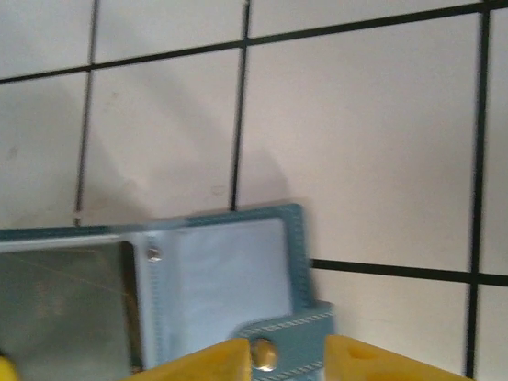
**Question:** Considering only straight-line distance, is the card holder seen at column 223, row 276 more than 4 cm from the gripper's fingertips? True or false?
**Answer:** True

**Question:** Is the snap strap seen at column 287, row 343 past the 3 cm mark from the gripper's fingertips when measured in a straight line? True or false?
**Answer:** True

